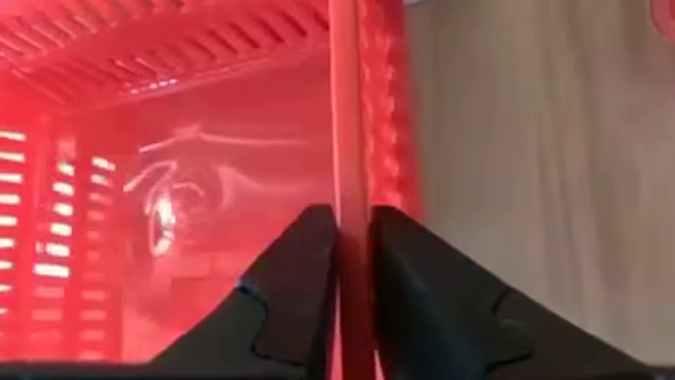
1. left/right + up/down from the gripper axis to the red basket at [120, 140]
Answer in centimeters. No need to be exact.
7 to the left / 2 down
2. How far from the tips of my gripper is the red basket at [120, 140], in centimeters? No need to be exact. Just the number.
13
